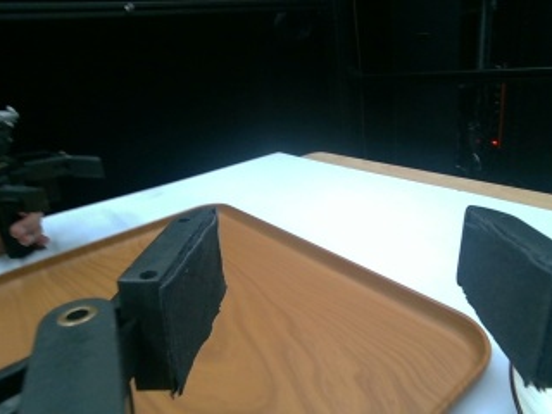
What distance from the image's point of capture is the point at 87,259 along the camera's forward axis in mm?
415

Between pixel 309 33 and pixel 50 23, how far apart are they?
0.871 meters

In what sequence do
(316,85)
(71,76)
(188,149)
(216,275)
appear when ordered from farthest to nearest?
1. (316,85)
2. (188,149)
3. (71,76)
4. (216,275)

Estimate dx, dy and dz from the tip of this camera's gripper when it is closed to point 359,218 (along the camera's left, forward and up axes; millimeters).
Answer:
(-78, 313, -6)

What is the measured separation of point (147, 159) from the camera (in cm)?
119.1

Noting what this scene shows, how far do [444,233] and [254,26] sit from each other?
3.909 ft

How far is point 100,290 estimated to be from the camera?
1.146ft

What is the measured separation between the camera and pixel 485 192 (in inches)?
18.97

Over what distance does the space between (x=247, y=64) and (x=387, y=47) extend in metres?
0.676

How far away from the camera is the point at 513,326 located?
0.073m

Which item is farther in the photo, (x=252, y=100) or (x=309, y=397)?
(x=252, y=100)

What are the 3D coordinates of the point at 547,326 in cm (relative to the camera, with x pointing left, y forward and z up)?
(-4.9, 6.3, -2.2)

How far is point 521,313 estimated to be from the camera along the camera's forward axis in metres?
0.070

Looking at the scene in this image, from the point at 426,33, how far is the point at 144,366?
1.705m

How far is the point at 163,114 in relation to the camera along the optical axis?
1191 mm

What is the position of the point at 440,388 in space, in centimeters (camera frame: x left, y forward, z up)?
(-8.9, 19.5, -9.9)

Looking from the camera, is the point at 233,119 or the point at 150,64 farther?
the point at 233,119

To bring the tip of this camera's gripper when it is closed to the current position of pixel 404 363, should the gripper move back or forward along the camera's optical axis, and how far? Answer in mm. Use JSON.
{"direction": "forward", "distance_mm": 105}

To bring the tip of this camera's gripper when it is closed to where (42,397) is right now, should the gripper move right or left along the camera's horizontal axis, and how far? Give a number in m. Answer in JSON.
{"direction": "left", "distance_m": 0.048}

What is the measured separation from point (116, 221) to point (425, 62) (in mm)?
1442

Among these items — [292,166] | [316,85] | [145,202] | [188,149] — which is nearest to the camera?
[145,202]

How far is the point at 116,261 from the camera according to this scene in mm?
403

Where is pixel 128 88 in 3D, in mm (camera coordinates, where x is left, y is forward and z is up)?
(425, 1122, 343)

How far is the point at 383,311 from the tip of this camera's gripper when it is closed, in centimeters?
17.7

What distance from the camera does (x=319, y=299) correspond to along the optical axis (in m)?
0.288

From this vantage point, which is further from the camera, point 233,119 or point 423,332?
point 233,119

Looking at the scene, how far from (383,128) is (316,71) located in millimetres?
399
